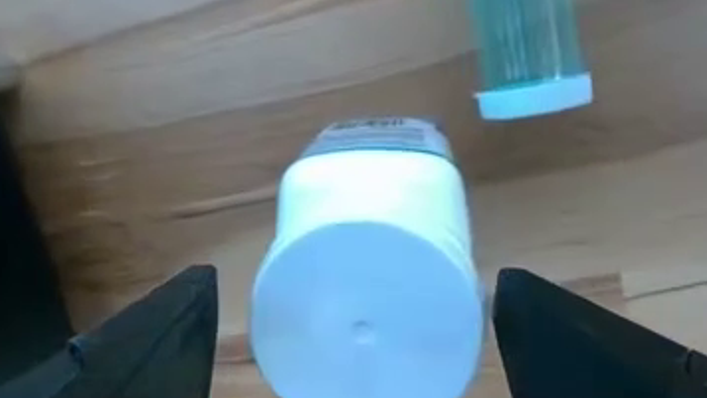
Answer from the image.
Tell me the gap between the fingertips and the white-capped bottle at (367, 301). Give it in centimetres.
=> approx 1.6cm
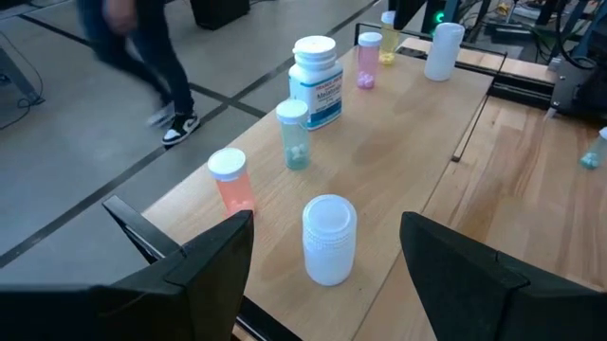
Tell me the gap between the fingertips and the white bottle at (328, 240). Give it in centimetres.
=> approx 6.8cm
